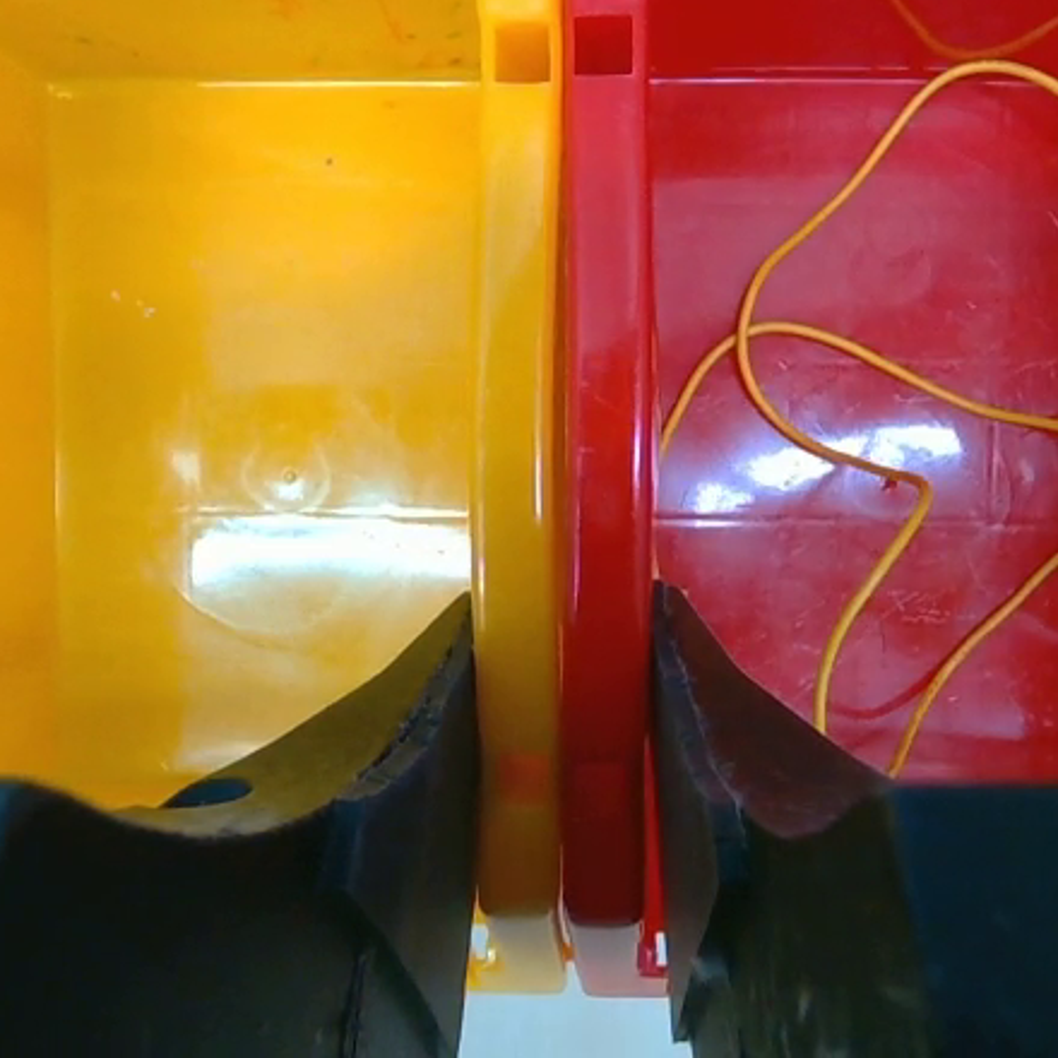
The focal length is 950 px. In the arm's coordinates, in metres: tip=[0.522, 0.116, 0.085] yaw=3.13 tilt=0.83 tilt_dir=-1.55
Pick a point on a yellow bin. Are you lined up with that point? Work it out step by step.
Yellow bin: at (518, 383)
Going straight down, the gripper lands at: (572, 610)
Offset right in the image ≈ -0.003 m
Offset up in the image ≈ 0.033 m
Image right, in the arm's axes = (cos(yaw), sin(yaw)) = (cos(3.13), sin(3.13)) = (-1.000, 0.012)
Image up, in the arm's axes = (-sin(yaw), cos(yaw)) = (-0.012, -1.000)
Move = offset right × image right + offset up × image up = -0.003 × (-1.000, 0.012) + 0.033 × (-0.012, -1.000) = (0.003, -0.033) m
Target = tip + move = (0.522, 0.116) + (0.003, -0.033) = (0.525, 0.083) m
Length of the move = √(0.003² + (-0.033)²) = 0.033 m
Lined up (within 0.02 m)? 0.033 ≥ 0.02, so no
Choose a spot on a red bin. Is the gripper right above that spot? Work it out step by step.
Red bin: at (607, 383)
Going straight down, the gripper lands at: (572, 610)
Offset right in the image ≈ 0.008 m
Offset up in the image ≈ 0.033 m
Image right, in the arm's axes = (cos(yaw), sin(yaw)) = (cos(3.13), sin(3.13)) = (-1.000, 0.012)
Image up, in the arm's axes = (-sin(yaw), cos(yaw)) = (-0.012, -1.000)
Move = offset right × image right + offset up × image up = 0.008 × (-1.000, 0.012) + 0.033 × (-0.012, -1.000) = (-0.008, -0.033) m
Target = tip + move = (0.522, 0.116) + (-0.008, -0.033) = (0.514, 0.083) m
Length of the move = √((-0.008)² + (-0.033)²) = 0.034 m
Lined up (within 0.02 m)? 0.034 ≥ 0.02, so no
